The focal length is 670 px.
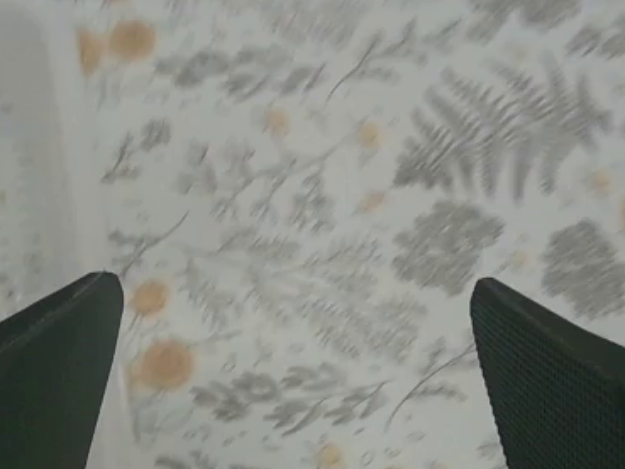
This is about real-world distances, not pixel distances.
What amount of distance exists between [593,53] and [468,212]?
0.316 feet

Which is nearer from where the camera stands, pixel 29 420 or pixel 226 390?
pixel 29 420

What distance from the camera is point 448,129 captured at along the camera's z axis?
30.4 centimetres

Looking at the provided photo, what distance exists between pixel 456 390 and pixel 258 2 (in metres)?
0.20

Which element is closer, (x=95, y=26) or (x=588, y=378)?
(x=588, y=378)

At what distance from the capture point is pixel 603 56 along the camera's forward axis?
0.31 metres

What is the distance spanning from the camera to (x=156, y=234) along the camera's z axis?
29.6 cm

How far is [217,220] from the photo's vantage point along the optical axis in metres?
0.30

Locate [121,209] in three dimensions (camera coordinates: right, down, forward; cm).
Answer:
(-8.6, -1.1, 29.5)

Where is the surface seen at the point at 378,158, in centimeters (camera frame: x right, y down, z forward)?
(3.0, -3.5, 30.2)

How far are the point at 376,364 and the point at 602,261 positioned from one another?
11.3cm

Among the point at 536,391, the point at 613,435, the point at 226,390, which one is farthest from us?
the point at 226,390

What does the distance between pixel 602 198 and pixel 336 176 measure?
12.2cm

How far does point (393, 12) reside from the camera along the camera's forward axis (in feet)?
1.00

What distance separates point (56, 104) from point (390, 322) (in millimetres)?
179

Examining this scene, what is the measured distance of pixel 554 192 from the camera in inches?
12.00

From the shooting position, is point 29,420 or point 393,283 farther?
point 393,283

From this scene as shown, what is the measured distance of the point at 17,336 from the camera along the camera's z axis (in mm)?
103

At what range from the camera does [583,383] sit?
91 mm

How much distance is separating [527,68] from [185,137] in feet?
0.53

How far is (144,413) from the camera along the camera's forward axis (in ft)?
0.96

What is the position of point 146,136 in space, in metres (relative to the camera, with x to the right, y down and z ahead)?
(-0.075, -0.044, 0.297)

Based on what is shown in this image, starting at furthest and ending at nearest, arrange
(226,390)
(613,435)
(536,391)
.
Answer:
(226,390), (536,391), (613,435)
